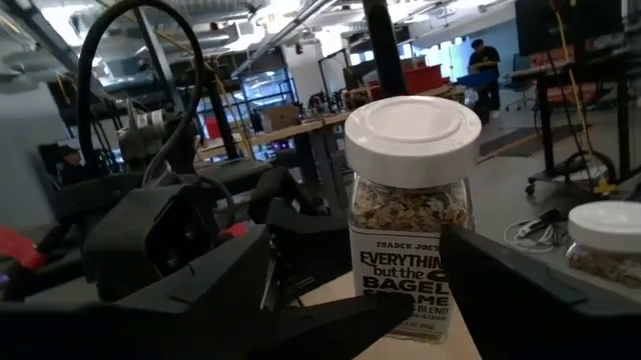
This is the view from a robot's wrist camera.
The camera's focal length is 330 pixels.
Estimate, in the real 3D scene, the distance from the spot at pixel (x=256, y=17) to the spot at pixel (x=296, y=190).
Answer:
about 5.28 m
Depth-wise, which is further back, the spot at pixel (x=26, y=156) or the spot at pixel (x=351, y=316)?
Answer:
the spot at pixel (x=26, y=156)
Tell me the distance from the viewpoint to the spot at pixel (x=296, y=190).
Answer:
about 0.24 m
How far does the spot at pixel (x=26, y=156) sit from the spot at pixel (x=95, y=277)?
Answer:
about 5.44 m
